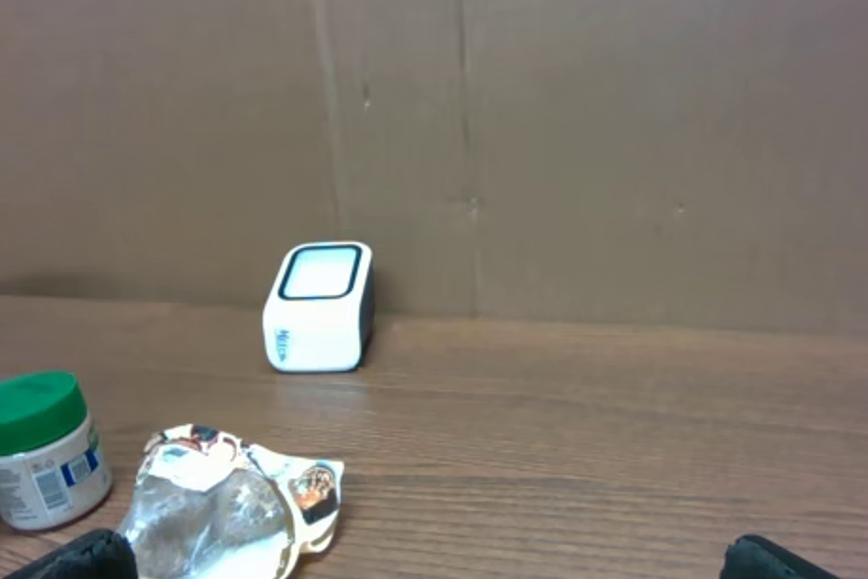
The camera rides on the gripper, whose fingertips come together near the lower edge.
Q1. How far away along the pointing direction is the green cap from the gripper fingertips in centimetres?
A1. 24.6 centimetres

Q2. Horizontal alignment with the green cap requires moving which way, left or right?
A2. Left

